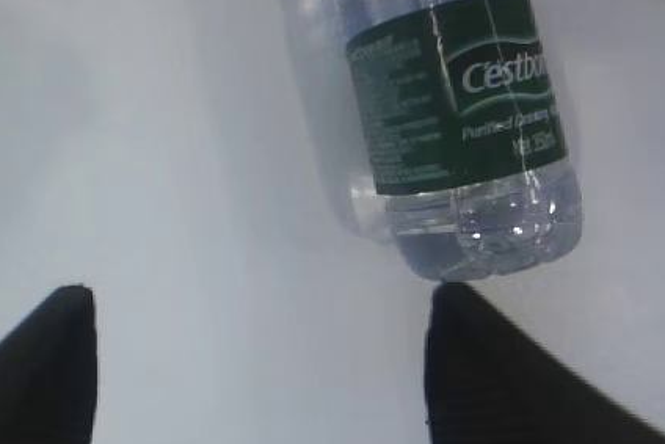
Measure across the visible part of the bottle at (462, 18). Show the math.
Actual span ≈ 5.6 cm
Opposite edges: (345, 49), (529, 2)
Span in pixels = sqrt((529 - 345)^2 + (49 - 2)^2) = 190 px
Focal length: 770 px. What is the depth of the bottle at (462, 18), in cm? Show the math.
Distance from the camera = focal length * actual span / span in pixels = 770 * 5.6 / 190 = 22.7 cm
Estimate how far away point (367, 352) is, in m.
0.28
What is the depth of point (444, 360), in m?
0.11
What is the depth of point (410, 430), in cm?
28.5
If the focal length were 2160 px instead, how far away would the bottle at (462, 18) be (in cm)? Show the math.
Distance from the camera = focal length * actual span / span in pixels = 2160 * 5.6 / 190 = 63.7 cm
